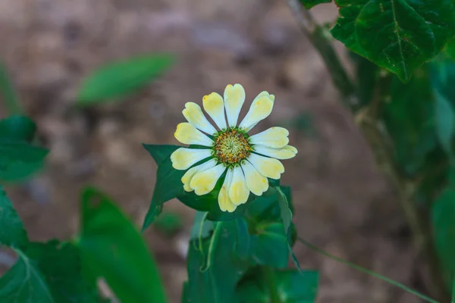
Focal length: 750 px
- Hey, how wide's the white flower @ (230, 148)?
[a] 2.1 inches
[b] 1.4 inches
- [a] 2.1 inches
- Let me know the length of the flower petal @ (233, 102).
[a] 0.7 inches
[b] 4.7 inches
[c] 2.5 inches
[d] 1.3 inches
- [a] 0.7 inches
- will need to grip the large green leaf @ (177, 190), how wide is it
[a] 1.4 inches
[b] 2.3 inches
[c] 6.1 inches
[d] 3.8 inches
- [a] 1.4 inches
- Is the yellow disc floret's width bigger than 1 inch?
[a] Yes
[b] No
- [b] No
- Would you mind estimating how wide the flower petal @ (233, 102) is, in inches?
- 0.3 inches
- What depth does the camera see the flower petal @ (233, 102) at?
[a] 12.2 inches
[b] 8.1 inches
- [a] 12.2 inches
